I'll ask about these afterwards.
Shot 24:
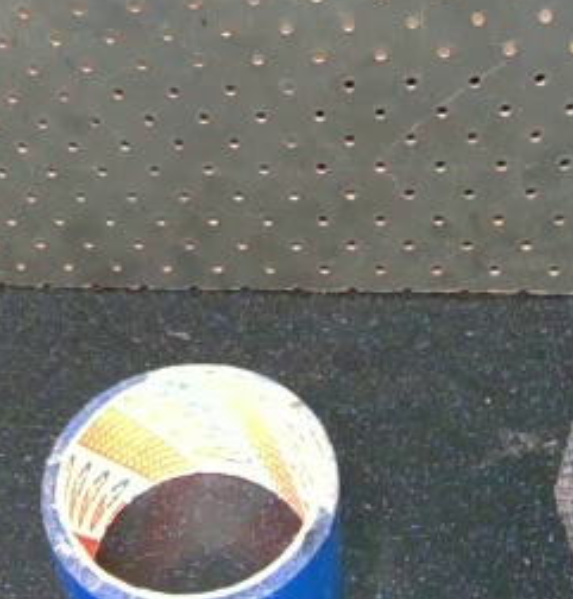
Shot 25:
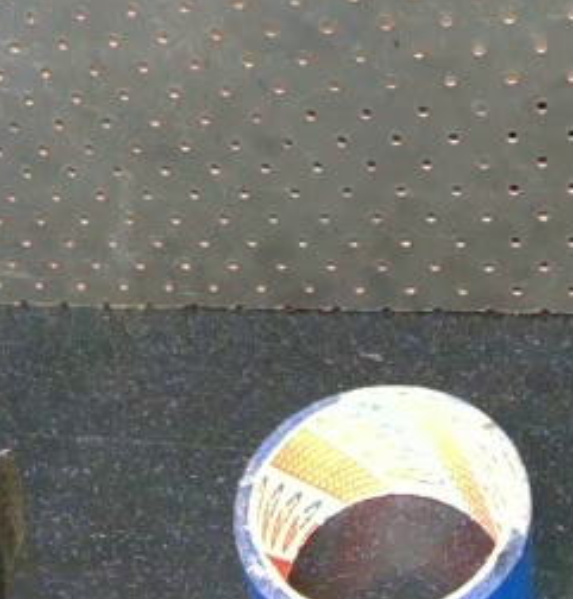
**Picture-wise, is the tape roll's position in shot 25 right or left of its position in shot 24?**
Right

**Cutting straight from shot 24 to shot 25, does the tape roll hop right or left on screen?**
Right

